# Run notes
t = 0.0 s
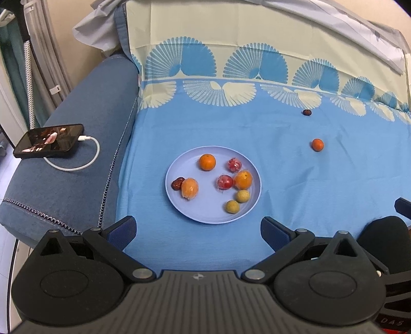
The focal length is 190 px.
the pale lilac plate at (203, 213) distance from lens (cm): 36.7
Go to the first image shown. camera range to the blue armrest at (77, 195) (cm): 26.3
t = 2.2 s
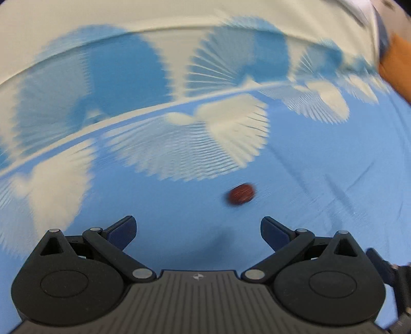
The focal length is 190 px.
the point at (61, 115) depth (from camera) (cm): 21.9
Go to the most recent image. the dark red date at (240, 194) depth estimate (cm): 21.2
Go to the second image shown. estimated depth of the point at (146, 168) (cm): 24.6
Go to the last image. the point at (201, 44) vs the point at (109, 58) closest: point at (109, 58)
